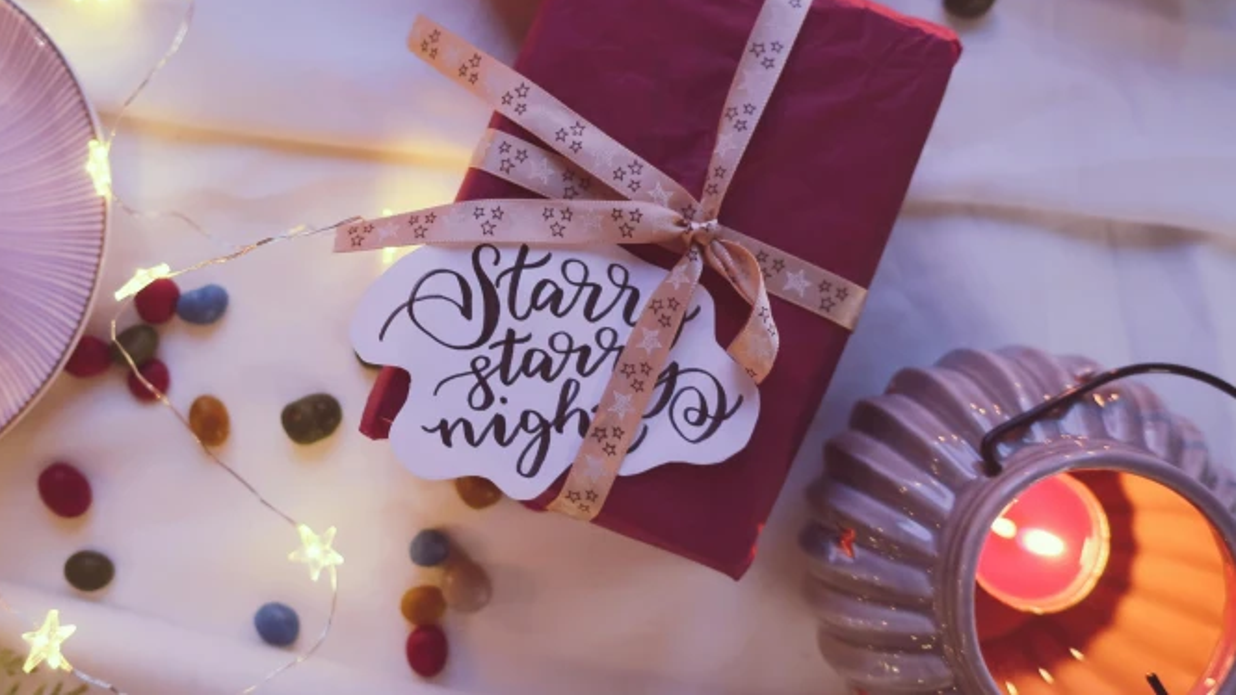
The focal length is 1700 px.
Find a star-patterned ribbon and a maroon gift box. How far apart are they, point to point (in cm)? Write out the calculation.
Star-patterned ribbon: pixel (625, 218), depth ≈ 43.3 cm
Maroon gift box: pixel (781, 192), depth ≈ 44.0 cm
Offset across the image ≈ 4.1 cm
Depth offset = 44.0 - 43.3 = 0.7 cm
Total distance = √(offset across the image² + depth offset²) = √(4.1² + 0.7²) = 4.2 cm
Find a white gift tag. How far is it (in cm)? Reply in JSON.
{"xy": [538, 363], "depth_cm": 43.6}
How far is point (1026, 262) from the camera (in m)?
0.503
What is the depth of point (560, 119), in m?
0.438
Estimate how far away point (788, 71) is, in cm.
44.1
